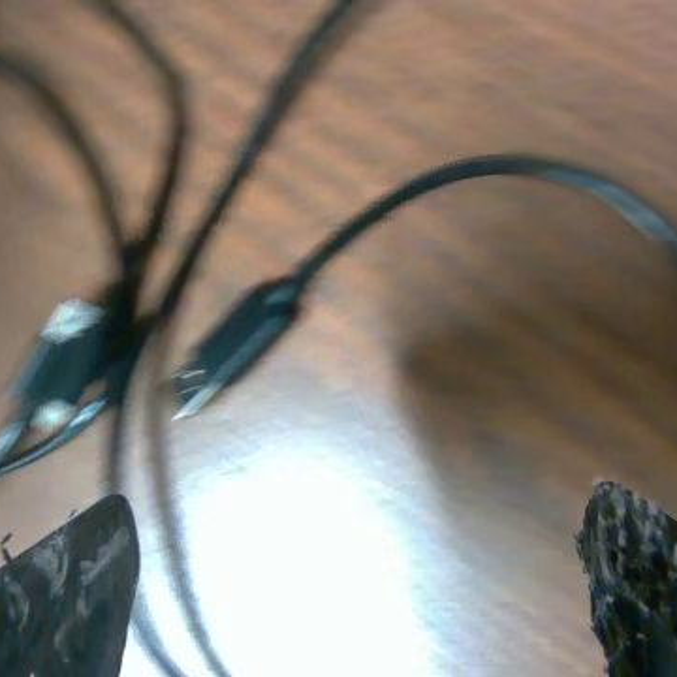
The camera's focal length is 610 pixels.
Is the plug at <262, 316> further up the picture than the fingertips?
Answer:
yep
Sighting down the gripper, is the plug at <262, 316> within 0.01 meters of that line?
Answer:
nope
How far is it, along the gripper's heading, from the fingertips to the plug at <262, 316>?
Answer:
8.4 centimeters
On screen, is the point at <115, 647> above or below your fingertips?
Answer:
below
